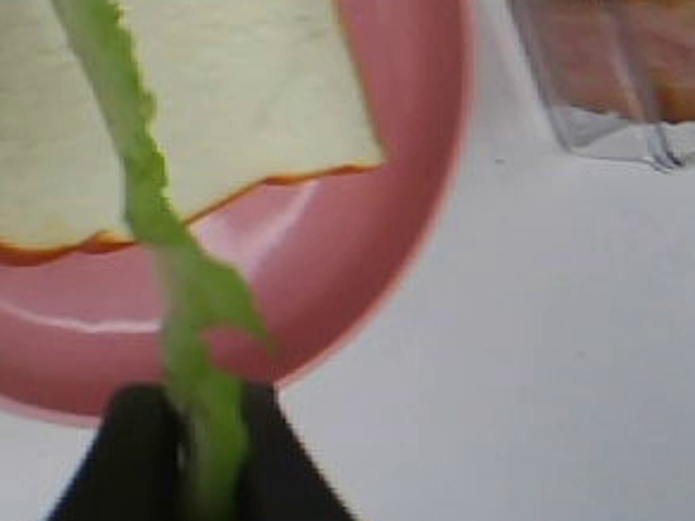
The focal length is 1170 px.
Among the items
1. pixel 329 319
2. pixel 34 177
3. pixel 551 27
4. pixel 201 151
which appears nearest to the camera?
pixel 34 177

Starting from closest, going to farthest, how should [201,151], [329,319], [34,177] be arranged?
[34,177] < [201,151] < [329,319]

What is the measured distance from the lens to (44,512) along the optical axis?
1.084 ft

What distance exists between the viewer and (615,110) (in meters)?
0.382

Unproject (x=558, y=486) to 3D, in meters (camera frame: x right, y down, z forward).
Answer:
(0.069, 0.075, 0.418)

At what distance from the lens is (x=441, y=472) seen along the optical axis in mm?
395

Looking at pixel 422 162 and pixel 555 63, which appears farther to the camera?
pixel 555 63

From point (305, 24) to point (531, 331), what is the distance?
14.0 centimetres

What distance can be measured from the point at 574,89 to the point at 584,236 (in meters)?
0.054

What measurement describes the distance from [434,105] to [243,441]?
0.270 meters

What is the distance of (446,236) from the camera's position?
39.5cm

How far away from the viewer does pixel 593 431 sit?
1.398ft

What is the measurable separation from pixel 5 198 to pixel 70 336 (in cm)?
4.7

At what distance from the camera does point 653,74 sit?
35.9 cm

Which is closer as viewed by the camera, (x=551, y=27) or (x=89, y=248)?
(x=89, y=248)

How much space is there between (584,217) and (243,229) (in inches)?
5.24

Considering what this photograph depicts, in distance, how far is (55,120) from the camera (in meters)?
0.298

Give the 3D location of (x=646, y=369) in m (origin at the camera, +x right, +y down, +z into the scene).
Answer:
(0.103, 0.037, 0.437)

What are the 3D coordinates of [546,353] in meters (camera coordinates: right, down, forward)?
(0.066, 0.031, 0.415)

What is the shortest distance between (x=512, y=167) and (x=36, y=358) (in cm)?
17.7

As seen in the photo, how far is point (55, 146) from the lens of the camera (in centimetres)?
30.0

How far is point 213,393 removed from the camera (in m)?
0.114

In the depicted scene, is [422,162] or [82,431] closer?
[82,431]
